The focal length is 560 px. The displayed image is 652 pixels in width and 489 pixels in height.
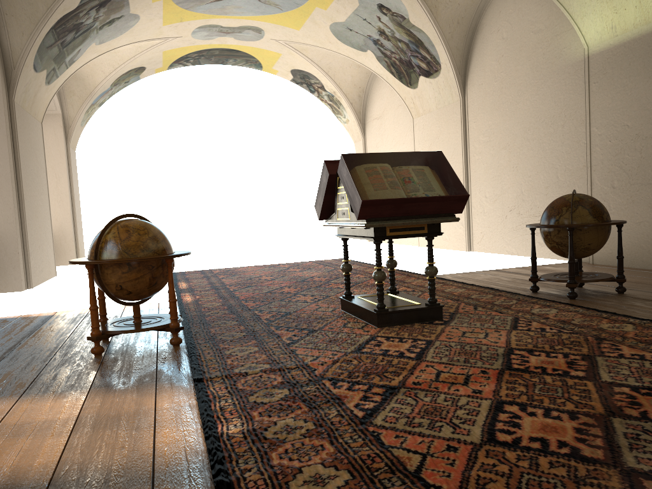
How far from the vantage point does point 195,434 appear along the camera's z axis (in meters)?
3.52

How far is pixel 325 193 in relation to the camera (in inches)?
278

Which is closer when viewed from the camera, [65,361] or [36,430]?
[36,430]

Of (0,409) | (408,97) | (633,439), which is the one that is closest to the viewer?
(633,439)

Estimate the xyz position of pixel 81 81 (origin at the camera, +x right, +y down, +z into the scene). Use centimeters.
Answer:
(-826, -589, 1904)

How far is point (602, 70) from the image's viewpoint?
10558 mm

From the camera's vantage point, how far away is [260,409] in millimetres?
3824

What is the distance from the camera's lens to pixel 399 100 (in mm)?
19525

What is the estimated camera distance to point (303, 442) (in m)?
3.25

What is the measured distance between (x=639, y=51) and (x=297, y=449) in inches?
385

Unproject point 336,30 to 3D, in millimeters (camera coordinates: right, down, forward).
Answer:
(323, -6910, 17343)

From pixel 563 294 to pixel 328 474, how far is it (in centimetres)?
602

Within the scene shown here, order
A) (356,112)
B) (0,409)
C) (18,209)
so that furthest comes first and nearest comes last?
(356,112) → (18,209) → (0,409)

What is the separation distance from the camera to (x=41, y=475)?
121 inches

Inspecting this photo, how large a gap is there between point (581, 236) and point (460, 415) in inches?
190

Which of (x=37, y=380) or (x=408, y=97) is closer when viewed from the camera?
(x=37, y=380)

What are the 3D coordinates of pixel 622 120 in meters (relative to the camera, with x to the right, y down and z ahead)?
(5.36, -2.44, 10.20)

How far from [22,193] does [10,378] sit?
8808mm

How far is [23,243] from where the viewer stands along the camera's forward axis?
41.4ft

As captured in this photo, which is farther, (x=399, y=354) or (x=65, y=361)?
(x=65, y=361)

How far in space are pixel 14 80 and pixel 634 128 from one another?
41.2 feet

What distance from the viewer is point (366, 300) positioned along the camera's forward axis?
23.1 feet

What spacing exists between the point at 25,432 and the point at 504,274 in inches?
336
